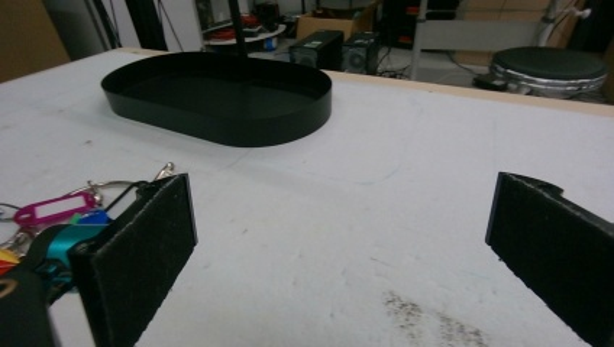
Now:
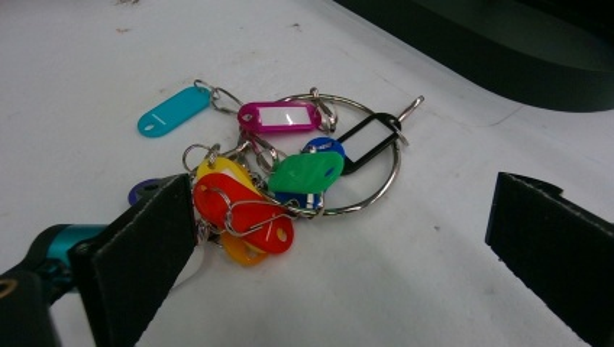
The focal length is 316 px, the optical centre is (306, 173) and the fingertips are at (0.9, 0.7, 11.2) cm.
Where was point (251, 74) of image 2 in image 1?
[40, 186]
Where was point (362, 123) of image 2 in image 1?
[124, 192]
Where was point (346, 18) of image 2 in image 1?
[132, 126]
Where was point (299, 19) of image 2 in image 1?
[91, 137]
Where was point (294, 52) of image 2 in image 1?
[83, 161]
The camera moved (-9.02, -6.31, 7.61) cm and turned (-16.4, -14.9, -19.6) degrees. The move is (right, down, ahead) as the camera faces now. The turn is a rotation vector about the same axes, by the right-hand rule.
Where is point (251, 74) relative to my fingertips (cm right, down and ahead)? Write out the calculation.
Same point in image 1: (40, 186)
Lens distortion: small
With the camera's turn undone = (40, 186) rotated by (16.4, 14.9, 19.6) degrees = (169, 31)
Disparity in x = 169 - 251 = -82 px
Pixels from centre = 169 - 306 = -137 px
Depth = (focal length × move right - pixels from centre × move ahead) / disparity = (316 × (-9.02) - (-137) × 7.61) / (-82) = (-2850.32 - (-1042.57)) / (-82) = -1807.75 / (-82) = 22.0 cm
Right of the camera = (x - centre x) × depth / focal length = (251 - 306) × 22.0 / 316 = -3.8 cm
Down from the camera = (y - centre y) × depth / focal length = (74 - 173) × 22.0 / 316 = -6.9 cm
From the fingertips = (right, down, depth) - fingertips = (-3.8, -6.9, 22.0) - (0.9, 0.7, 11.2) = (-4.7, -7.6, 10.8) cm
Would the fingertips close on that exact spot? no
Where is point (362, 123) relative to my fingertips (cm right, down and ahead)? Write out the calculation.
Same point in image 1: (124, 192)
Lens distortion: small
With the camera's turn undone = (124, 192) rotated by (16.4, 14.9, 19.6) degrees = (233, 58)
Disparity in x = 233 - 362 = -129 px
Pixels from centre = 233 - 306 = -73 px
Depth = (focal length × move right - pixels from centre × move ahead) / disparity = (316 × (-9.02) - (-73) × 7.61) / (-129) = (-2850.32 - (-555.53)) / (-129) = -2294.79 / (-129) = 17.8 cm
Right of the camera = (x - centre x) × depth / focal length = (362 - 306) × 17.8 / 316 = 3.2 cm
Down from the camera = (y - centre y) × depth / focal length = (123 - 173) × 17.8 / 316 = -2.8 cm
From the fingertips = (right, down, depth) - fingertips = (3.2, -2.8, 17.8) - (0.9, 0.7, 11.2) = (2.3, -3.5, 6.6) cm
Would the fingertips close on that exact spot? no
